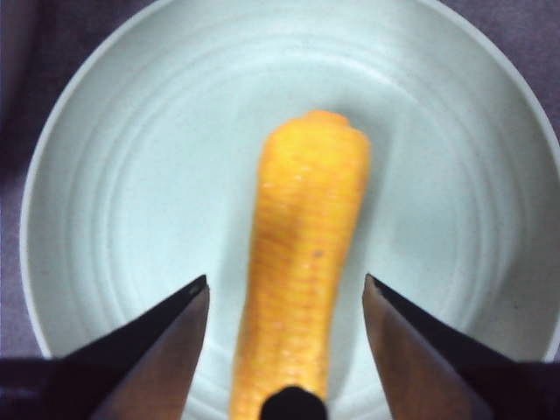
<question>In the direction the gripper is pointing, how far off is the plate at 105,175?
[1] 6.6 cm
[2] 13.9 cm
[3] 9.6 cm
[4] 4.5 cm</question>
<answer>[4] 4.5 cm</answer>
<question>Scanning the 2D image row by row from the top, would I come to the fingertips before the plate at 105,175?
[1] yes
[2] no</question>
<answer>[2] no</answer>
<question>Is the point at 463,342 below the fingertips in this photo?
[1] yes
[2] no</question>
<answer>[1] yes</answer>
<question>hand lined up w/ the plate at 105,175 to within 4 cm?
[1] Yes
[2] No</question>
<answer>[2] No</answer>
